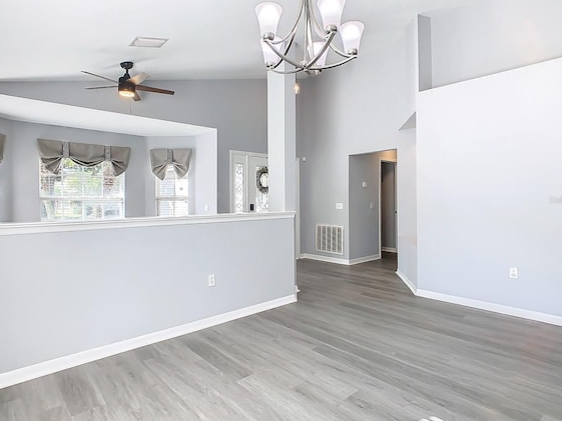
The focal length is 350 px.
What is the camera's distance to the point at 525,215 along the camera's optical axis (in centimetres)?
364

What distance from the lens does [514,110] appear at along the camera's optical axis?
12.0ft

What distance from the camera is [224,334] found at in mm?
3191

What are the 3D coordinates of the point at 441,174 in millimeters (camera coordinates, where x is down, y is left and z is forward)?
(-430, -1889, 4259)

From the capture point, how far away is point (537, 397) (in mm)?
2245

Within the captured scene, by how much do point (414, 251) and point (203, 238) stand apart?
2920mm

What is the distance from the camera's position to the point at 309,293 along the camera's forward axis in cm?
457

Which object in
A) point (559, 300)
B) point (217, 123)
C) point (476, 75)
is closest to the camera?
point (559, 300)

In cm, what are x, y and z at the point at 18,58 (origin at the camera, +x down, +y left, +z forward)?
(-156, 269, 347)

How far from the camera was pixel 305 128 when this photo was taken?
6.99 m

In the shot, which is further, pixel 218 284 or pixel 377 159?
pixel 377 159

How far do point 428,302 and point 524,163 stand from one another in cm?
180

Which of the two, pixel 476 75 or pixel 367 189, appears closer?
pixel 476 75

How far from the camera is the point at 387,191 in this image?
25.9 ft

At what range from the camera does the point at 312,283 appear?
5.08 m

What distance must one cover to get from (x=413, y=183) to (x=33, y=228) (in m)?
4.74

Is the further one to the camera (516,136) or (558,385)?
(516,136)

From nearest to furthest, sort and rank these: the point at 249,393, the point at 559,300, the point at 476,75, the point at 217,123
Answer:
the point at 249,393, the point at 559,300, the point at 476,75, the point at 217,123

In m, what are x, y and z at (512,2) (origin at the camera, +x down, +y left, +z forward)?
(-2.22, -2.46, 3.81)

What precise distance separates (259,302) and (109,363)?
5.40 ft

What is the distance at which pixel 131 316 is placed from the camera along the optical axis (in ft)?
9.46

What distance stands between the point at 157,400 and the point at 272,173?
281cm

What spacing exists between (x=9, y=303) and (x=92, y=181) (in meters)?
4.39
